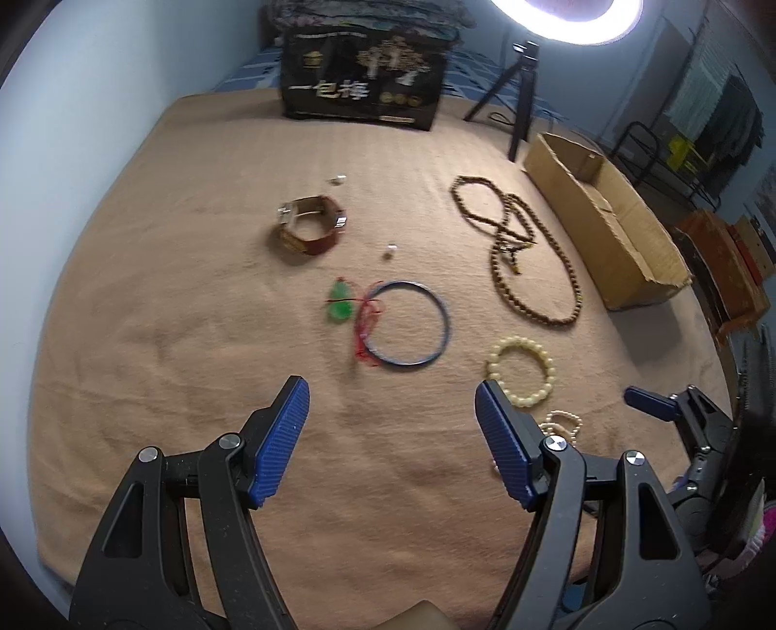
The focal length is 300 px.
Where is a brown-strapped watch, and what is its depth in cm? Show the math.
Position in the image: (321, 204)
Edge pixels: (279, 228), (345, 223)
Size in pixels = sqrt((345 - 279)^2 + (228 - 223)^2) = 66 px
Real size: about 5.5 cm
Depth = focal length * real size / size in pixels = 300 * 5.5 / 66 = 25.0 cm
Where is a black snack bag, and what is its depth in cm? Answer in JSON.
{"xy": [351, 73], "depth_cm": 32.0}
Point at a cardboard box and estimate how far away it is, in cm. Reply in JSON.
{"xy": [634, 263], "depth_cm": 21.1}
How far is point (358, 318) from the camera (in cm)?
21.6
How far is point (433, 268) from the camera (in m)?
0.250
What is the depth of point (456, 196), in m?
0.303
